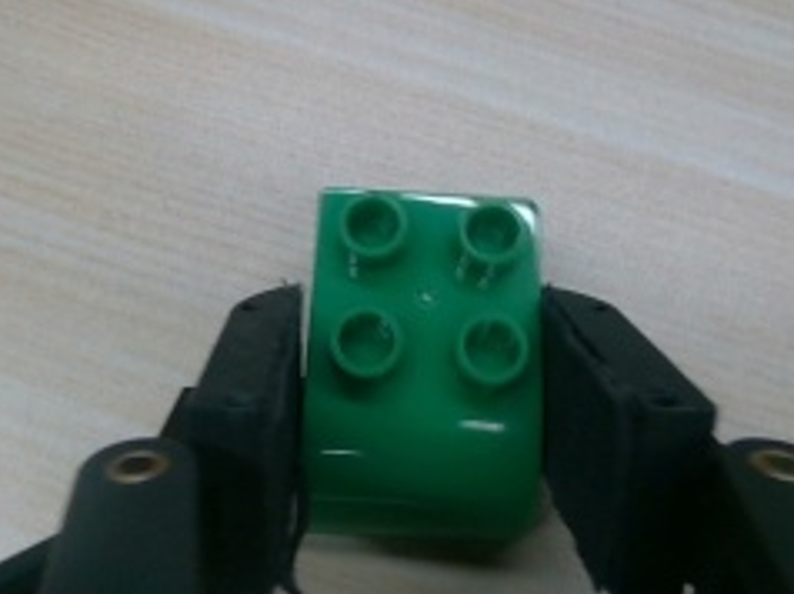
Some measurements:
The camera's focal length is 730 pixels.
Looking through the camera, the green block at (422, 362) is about 3.5 inches away.
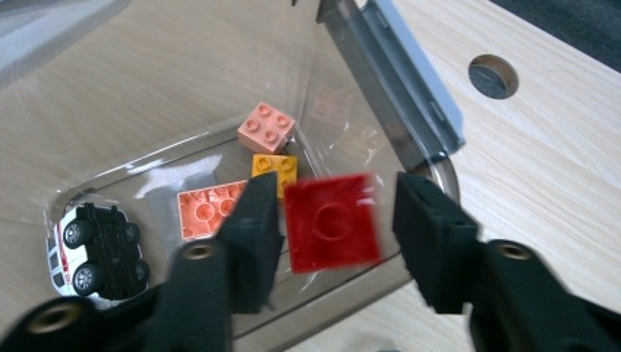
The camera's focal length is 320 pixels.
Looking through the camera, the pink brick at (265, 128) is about 9.4 inches away.
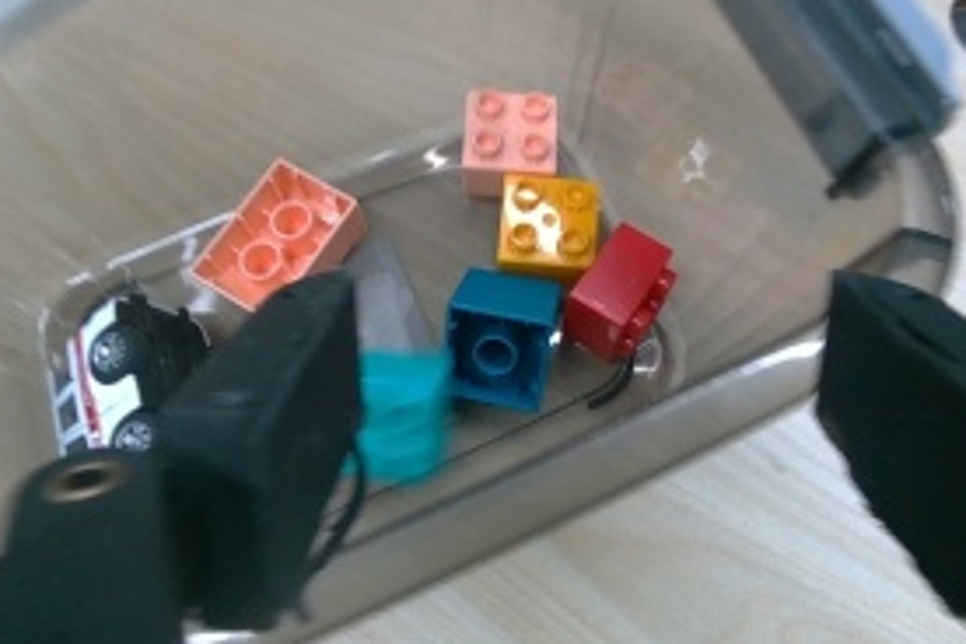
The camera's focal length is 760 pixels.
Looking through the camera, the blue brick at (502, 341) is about 9.3 inches away.
